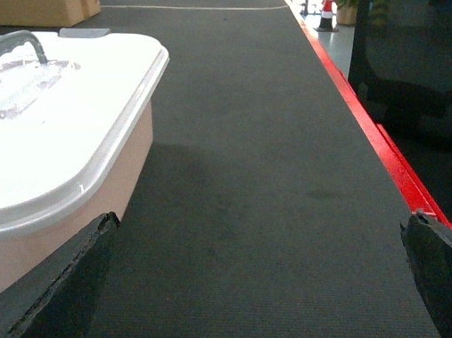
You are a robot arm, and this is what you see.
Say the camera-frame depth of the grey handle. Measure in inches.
13.1
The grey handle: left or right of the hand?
left
